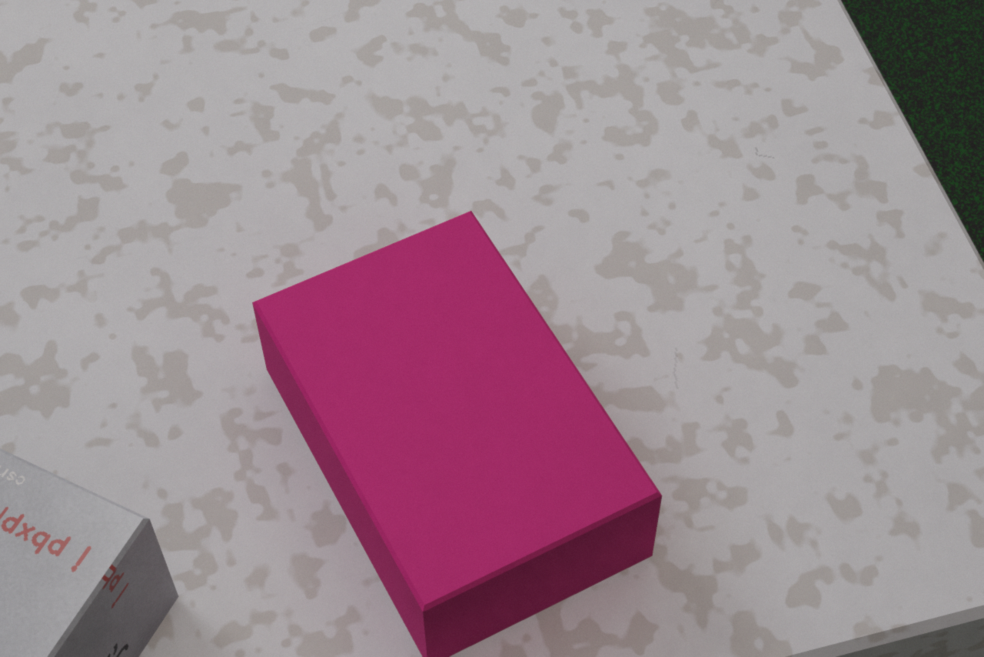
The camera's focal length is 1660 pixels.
Say whether the box at (456, 435) is located less than 70 centimetres from the camera that shot this. Answer: yes
Does point (510, 309) fall at a range of less than 90 centimetres from the camera? Answer: yes
How far back from the lens is point (836, 310)? Answer: From the viewpoint of this photo, point (836, 310) is 38.7 centimetres away.
Is point (474, 461) in front of point (413, 178), as seen from the camera? Answer: yes
Now find how far point (474, 461) is from point (565, 592). Answer: Point (565, 592) and point (474, 461) sit about 3.5 centimetres from each other.
